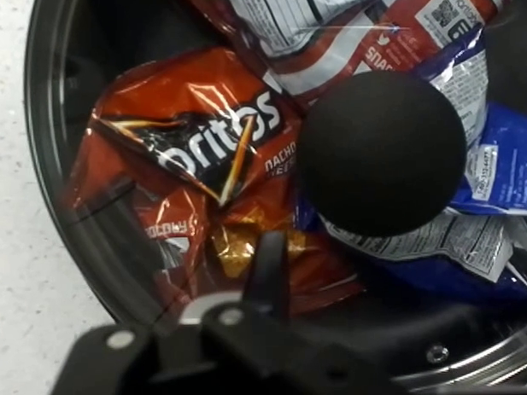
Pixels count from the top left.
Give me the width of the black knob located at (381, 157), please. Answer in centimeters. Answer: ~5.7 cm
Out of the black knob located at (381, 157) and the QR code located at (446, 12), which one is the farther away? Answer: The QR code
